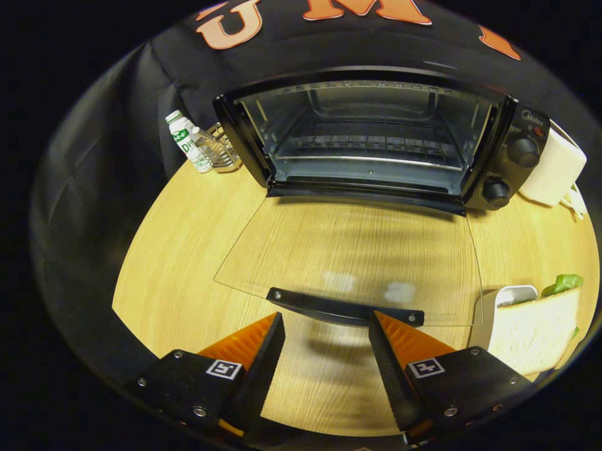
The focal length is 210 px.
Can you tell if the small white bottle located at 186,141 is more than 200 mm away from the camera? Yes
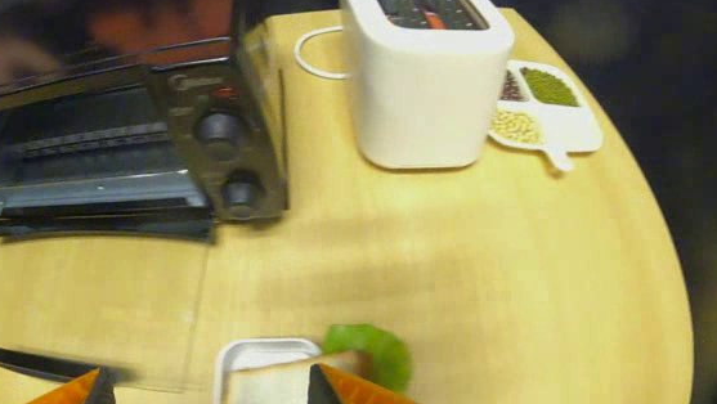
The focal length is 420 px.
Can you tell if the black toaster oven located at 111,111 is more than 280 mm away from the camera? Yes
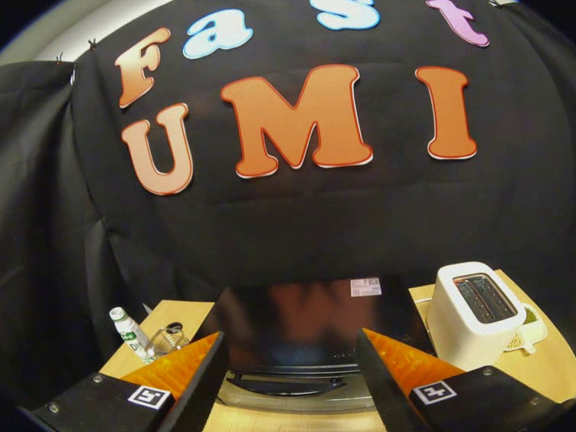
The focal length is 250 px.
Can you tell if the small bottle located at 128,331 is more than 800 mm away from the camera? No
